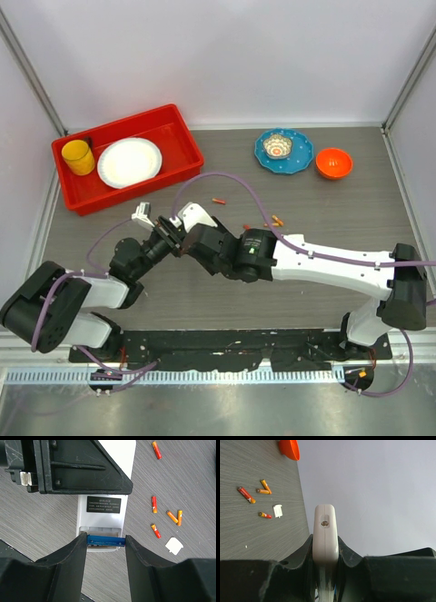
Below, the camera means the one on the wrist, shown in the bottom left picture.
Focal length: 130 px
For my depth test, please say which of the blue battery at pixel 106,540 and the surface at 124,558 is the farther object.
surface at 124,558
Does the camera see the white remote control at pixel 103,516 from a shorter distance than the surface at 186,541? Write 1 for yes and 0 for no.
1
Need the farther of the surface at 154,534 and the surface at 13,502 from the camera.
surface at 154,534
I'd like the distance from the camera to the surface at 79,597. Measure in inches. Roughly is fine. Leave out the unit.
4
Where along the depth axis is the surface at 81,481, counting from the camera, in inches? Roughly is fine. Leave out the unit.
5
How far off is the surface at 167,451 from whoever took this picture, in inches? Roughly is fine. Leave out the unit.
13
